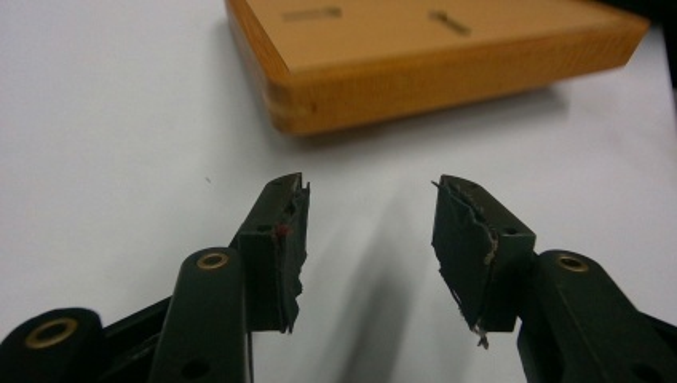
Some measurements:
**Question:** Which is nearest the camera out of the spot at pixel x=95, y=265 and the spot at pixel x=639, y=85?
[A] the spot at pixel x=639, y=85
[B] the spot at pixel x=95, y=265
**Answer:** B

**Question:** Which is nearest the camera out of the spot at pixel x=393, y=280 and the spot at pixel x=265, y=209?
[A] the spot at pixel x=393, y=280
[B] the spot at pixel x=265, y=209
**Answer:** B

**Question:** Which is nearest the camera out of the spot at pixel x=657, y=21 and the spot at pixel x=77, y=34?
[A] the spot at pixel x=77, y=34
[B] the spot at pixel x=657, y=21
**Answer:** A

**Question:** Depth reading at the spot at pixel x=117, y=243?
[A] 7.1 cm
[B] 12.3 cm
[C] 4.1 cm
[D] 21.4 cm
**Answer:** B

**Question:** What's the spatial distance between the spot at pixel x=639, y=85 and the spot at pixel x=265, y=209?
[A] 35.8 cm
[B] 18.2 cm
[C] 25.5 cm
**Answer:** C

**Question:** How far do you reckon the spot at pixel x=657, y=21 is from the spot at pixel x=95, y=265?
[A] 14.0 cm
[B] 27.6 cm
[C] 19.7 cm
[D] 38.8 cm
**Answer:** D

